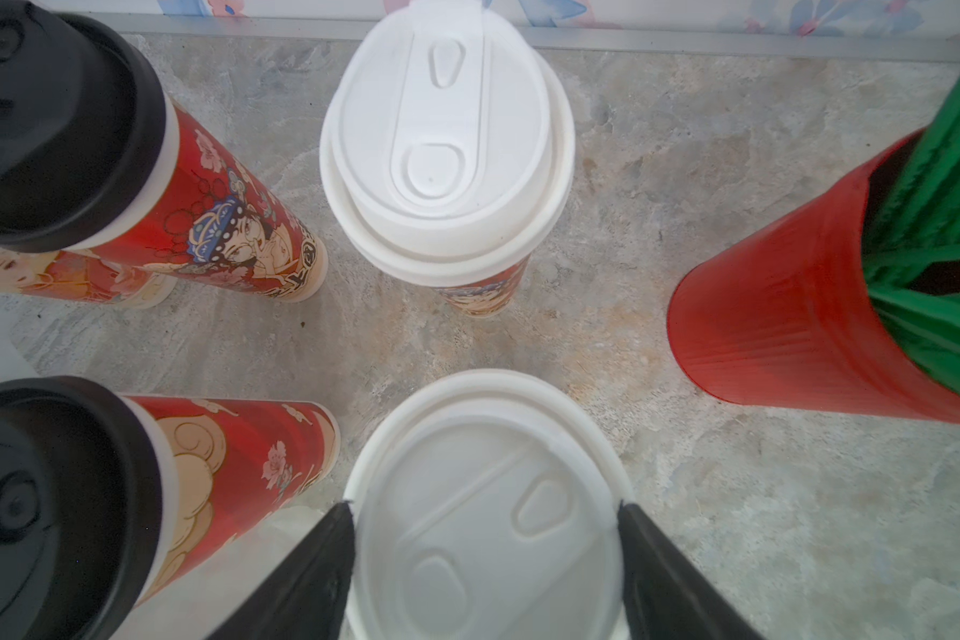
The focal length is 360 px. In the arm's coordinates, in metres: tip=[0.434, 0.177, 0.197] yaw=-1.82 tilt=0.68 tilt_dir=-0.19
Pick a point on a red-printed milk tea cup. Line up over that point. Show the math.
Red-printed milk tea cup: pixel (484, 542)
Where the gripper would land: (496, 514)
Gap right in the image ≈ -0.003 m
Gap up in the image ≈ -0.007 m
Image right, in the arm's axes = (cos(yaw), sin(yaw)) = (cos(-1.82), sin(-1.82)) = (-0.247, -0.969)
Image up, in the arm's axes = (-sin(yaw), cos(yaw)) = (0.969, -0.247)
Move = gap right × image right + gap up × image up = -0.003 × (-0.247, -0.969) + (-0.007) × (0.969, -0.247) = (-0.006, 0.005) m
New position = tip + move = (0.434, 0.177) + (-0.006, 0.005) = (0.428, 0.182) m
Length of the move = √((-0.006)² + 0.005²) = 0.008 m
Lined up before moving (within 0.02 m)? 0.008 < 0.02, so yes
